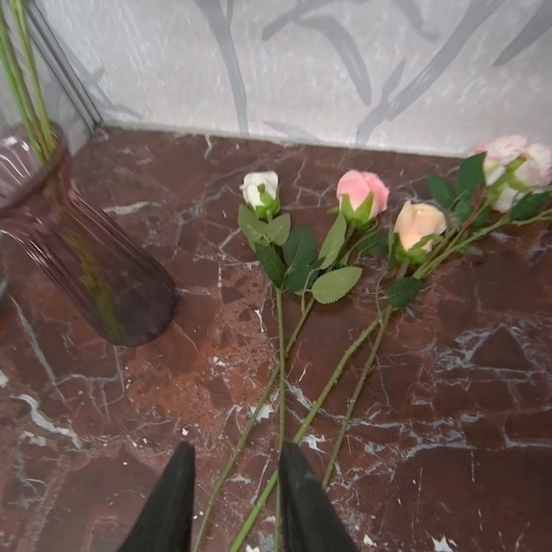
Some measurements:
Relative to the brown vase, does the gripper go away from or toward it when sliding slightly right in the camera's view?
away from

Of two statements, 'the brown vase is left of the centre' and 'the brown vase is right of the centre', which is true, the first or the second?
the first

